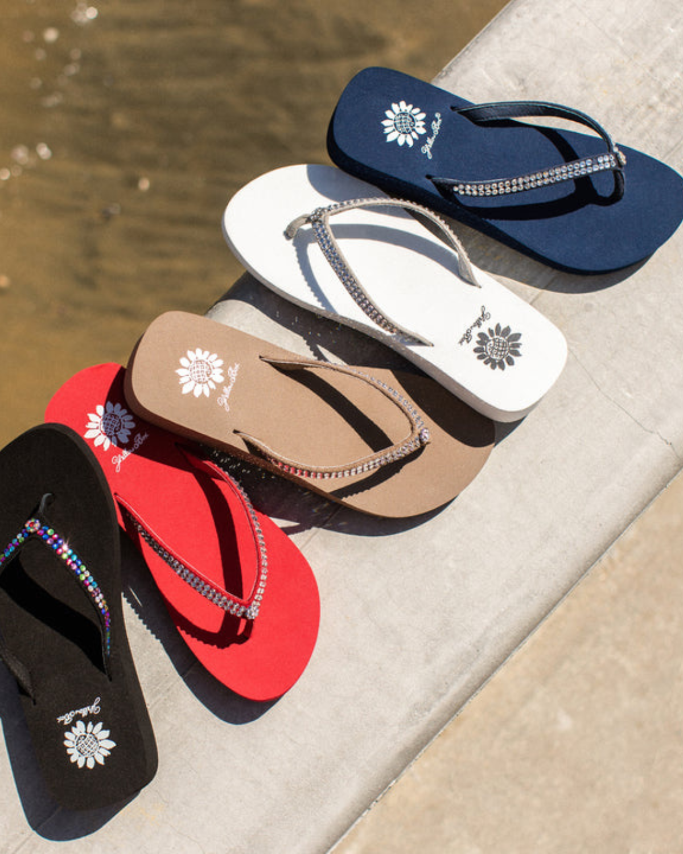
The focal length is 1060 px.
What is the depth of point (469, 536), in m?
0.744
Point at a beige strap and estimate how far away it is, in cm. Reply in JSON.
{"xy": [363, 462], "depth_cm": 69.1}
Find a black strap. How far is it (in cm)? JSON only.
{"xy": [546, 169], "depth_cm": 75.4}
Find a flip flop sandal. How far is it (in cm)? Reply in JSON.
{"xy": [310, 417], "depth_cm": 72.8}
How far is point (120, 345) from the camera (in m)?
0.875
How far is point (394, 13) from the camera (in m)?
0.928
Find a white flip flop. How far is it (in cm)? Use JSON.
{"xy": [394, 283], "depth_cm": 74.5}
